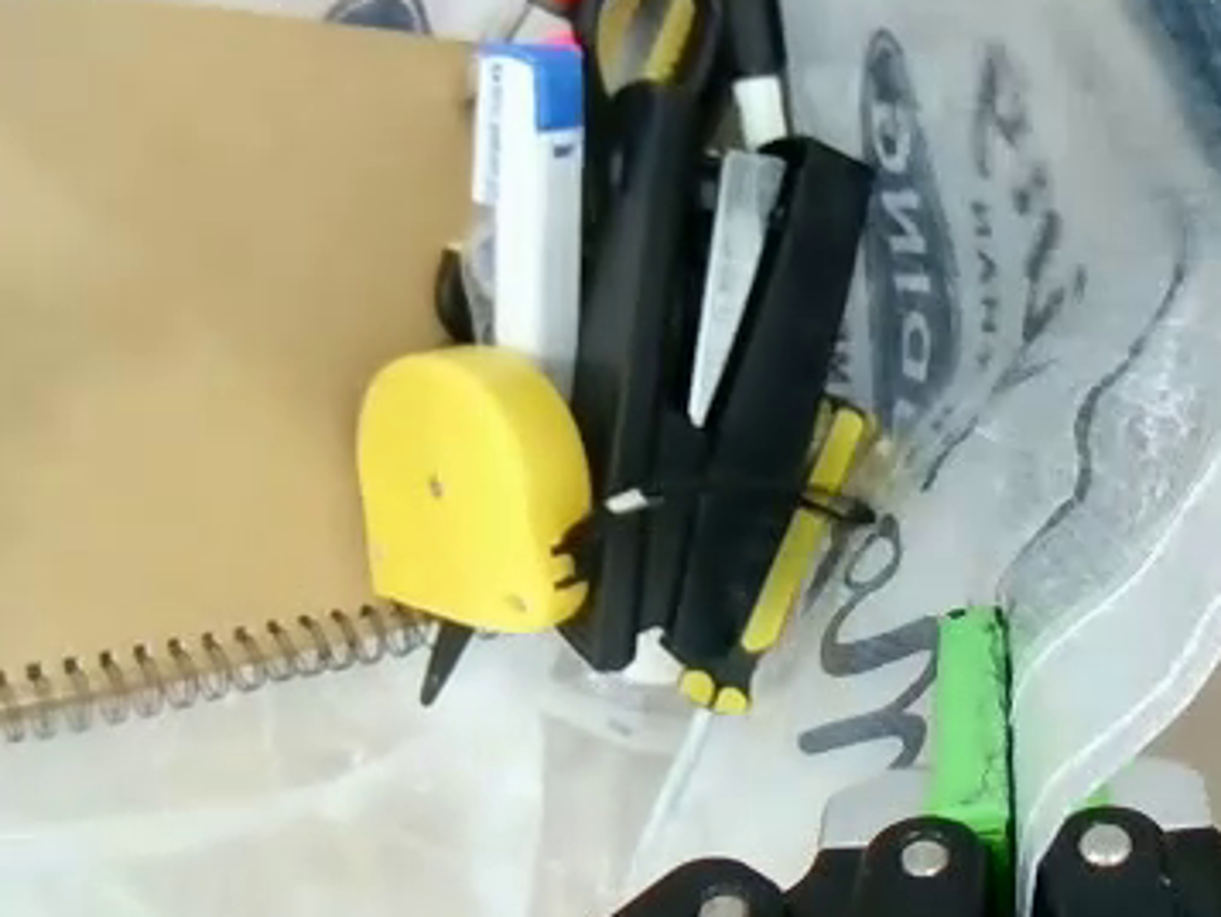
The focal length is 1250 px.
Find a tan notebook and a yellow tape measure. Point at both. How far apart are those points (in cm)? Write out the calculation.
Tan notebook: pixel (155, 354), depth ≈ 25.1 cm
Yellow tape measure: pixel (477, 494), depth ≈ 27.2 cm
Gap in the image plane ≈ 7.6 cm
Depth gap = 27.2 − 25.1 = 2.1 cm
Straight-line distance = √(gap in the image plane² + depth gap²) = √(7.6² + 2.1²) = 7.9 cm
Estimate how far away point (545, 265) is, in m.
0.283
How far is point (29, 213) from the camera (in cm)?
22.4
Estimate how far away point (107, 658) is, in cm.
24.9
